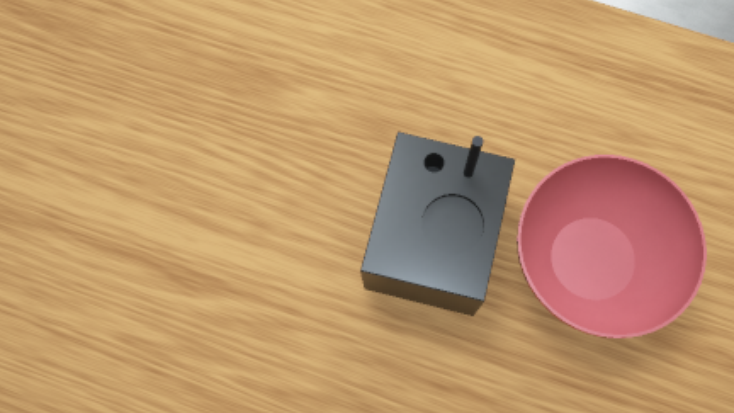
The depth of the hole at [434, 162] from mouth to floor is 2 cm.
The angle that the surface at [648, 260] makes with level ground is 41 deg.
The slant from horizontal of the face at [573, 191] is 51 deg.
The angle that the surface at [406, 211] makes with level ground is 0 deg.
